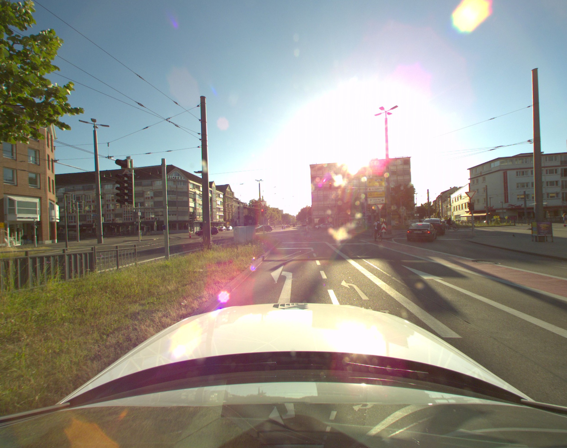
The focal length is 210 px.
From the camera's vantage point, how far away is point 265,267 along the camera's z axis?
24.7 feet

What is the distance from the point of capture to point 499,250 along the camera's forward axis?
10.9 meters

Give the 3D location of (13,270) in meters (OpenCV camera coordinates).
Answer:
(-4.65, 0.80, 3.59)

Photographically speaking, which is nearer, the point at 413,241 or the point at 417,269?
the point at 417,269

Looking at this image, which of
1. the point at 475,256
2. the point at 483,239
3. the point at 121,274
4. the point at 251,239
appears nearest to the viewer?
the point at 121,274

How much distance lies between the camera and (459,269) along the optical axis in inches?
265

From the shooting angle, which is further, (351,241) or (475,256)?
(351,241)

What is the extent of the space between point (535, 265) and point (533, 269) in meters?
0.94

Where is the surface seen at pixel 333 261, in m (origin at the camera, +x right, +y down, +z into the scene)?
(1.85, 1.53, 8.59)

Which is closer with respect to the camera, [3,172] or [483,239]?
[483,239]

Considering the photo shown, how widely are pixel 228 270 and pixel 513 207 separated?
70.0 meters

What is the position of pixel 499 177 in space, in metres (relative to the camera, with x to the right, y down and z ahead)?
(52.17, -10.91, 52.32)

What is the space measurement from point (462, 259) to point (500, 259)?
4.71ft

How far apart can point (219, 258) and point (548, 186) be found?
3045 inches

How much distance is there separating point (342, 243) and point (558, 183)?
69785 millimetres

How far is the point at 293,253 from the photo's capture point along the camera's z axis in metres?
11.0

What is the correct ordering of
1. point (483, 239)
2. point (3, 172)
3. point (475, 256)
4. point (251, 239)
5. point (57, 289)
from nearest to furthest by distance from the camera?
point (57, 289) < point (475, 256) < point (251, 239) < point (483, 239) < point (3, 172)

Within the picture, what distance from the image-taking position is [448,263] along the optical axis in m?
7.90

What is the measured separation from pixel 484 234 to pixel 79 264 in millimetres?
29448

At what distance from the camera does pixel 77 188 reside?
65.5m

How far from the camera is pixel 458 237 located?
61.5 feet

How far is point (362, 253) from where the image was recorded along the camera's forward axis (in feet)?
34.9

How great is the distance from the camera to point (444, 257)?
895 centimetres
